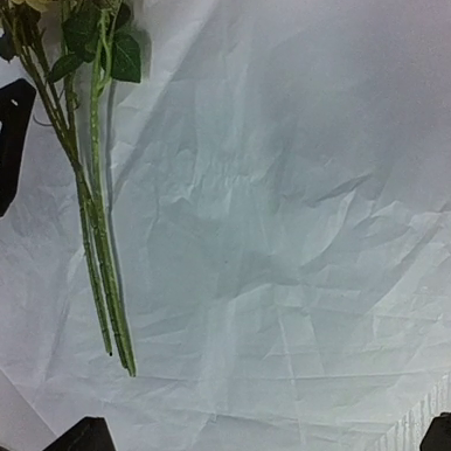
Is a small rightward camera yaw a good way to centre the flowers at 95,181?
no
After a horizontal flip of this photo, the gripper would be on which side of the flowers at 95,181: left or right?
left
Going by the picture, should the crinkled white paper at 369,193 be shifted left or right to make it more off-centre?
right
